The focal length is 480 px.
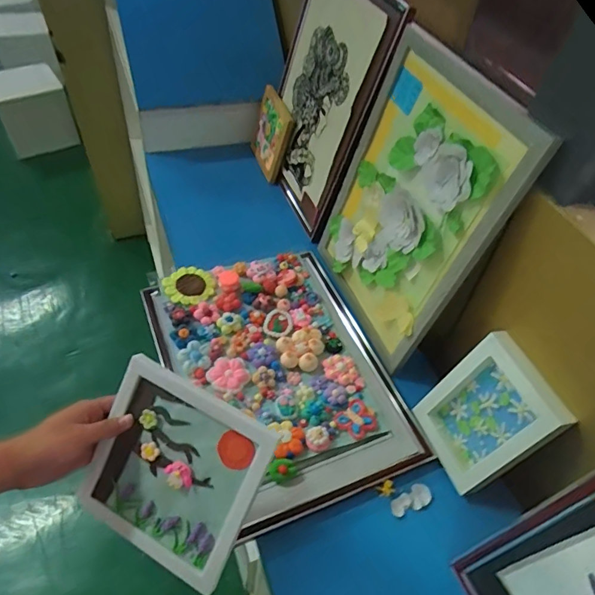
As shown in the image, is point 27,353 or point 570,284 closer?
point 570,284

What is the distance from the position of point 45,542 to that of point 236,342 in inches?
37.58

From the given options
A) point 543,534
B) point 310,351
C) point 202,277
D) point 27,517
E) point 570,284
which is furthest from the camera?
point 27,517

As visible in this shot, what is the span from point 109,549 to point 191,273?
91.2 centimetres

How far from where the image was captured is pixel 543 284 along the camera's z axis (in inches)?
23.88

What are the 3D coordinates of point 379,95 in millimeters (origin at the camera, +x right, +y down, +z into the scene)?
(122, -303, 708)

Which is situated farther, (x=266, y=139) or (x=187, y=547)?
(x=266, y=139)

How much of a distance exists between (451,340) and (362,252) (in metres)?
0.194

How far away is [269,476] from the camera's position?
61.1 cm

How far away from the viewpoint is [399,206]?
680mm

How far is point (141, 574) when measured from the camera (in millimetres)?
1277

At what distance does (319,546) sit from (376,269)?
39.5cm

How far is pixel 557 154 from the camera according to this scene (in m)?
0.486

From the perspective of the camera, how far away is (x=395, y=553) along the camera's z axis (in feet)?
1.955

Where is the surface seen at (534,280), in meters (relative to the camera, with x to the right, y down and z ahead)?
(0.303, -0.022, 0.608)

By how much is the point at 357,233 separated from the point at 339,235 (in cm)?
6.8

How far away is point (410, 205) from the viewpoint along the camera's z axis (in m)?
0.654

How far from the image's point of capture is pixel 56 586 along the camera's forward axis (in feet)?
4.071

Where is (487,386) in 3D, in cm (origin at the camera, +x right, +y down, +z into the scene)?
(24.7, 11.5, 61.9)

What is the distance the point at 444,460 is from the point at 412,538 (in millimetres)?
109

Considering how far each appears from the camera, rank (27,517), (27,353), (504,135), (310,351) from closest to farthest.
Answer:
1. (504,135)
2. (310,351)
3. (27,517)
4. (27,353)

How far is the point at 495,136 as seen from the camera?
20.55 inches

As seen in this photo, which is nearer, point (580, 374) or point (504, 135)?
point (504, 135)
